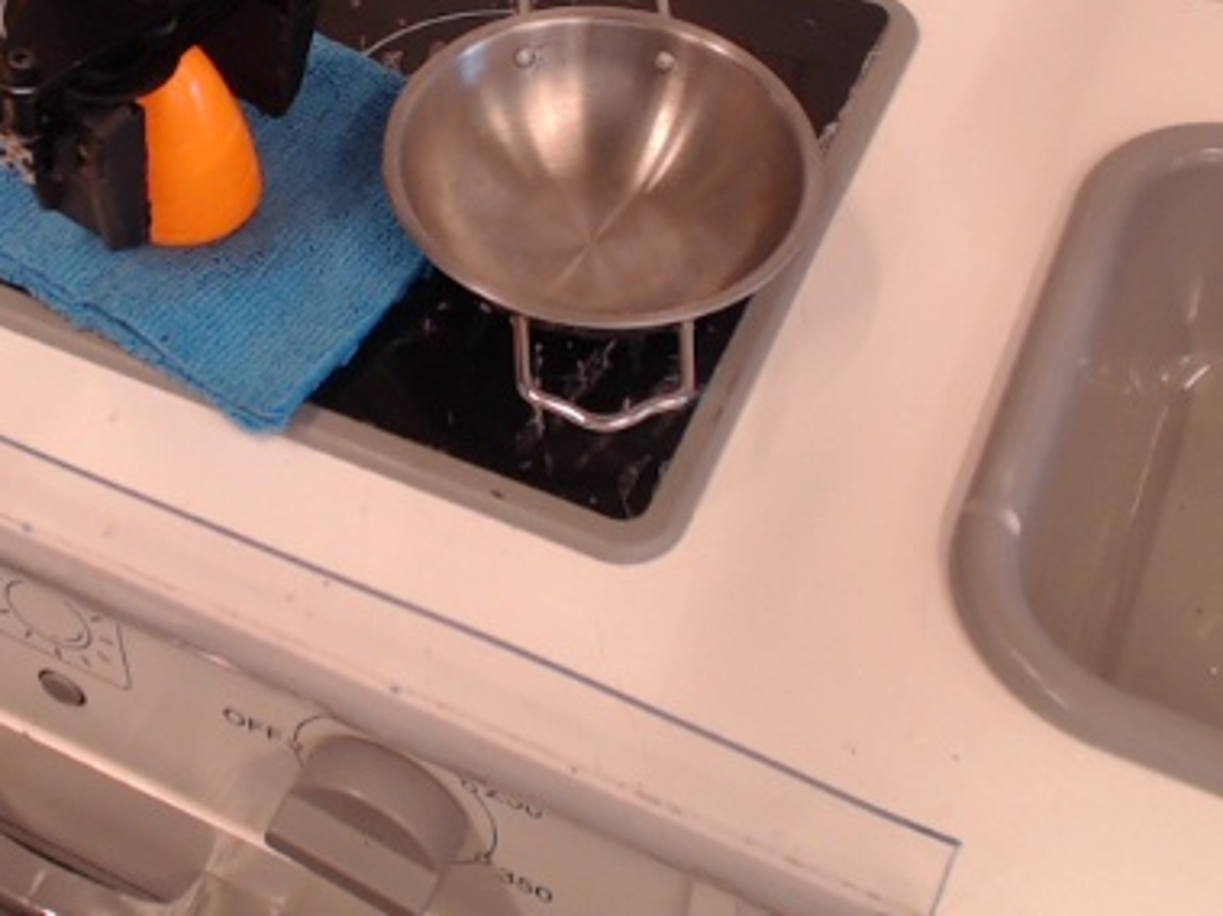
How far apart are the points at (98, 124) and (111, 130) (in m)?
0.003
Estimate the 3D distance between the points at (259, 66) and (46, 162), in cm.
7.7
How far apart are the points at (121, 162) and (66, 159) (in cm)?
1.1
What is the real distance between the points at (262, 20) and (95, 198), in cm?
6.6
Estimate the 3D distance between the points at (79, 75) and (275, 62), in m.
0.07
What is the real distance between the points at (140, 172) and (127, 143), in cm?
1.4
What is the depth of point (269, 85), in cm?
47.1
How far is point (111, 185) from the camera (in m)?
0.41
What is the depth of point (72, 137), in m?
0.41
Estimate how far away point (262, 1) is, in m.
0.45
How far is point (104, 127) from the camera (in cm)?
40.1
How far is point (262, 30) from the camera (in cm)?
46.0
